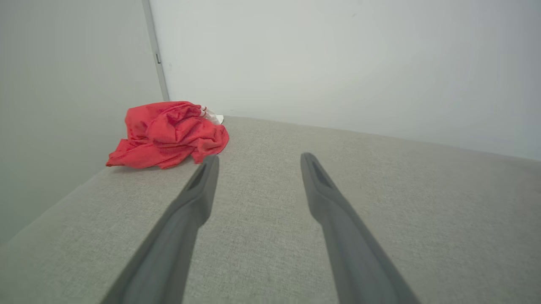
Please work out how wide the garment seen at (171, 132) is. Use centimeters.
10.9 centimeters
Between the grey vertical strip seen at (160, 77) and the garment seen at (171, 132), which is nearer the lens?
the garment
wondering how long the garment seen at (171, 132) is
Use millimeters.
172 millimeters
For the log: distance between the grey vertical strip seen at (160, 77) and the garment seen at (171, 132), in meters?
0.586 meters
